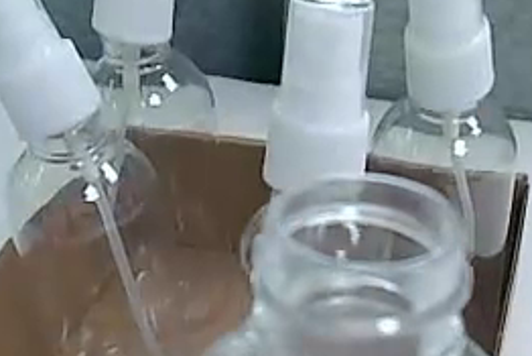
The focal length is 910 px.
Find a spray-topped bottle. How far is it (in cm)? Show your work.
Pixel: (88, 218)
Edge pixels: (8, 196), (141, 153)
Apparent span = sqrt((141 - 8)^2 + (196 - 153)^2) = 140 px
Real span: about 3.8 cm
Depth = focal length * real span / apparent span = 910 * 3.8 / 140 = 24.7 cm
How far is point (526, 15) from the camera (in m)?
0.396
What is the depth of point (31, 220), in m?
0.239
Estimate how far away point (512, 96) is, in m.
0.425
